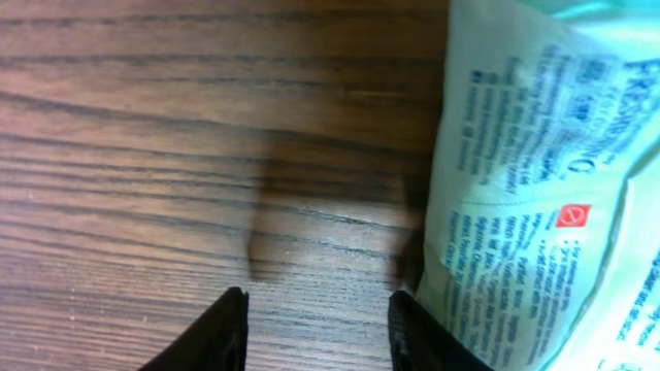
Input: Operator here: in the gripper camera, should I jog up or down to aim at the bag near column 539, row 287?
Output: up
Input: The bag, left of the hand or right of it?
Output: right
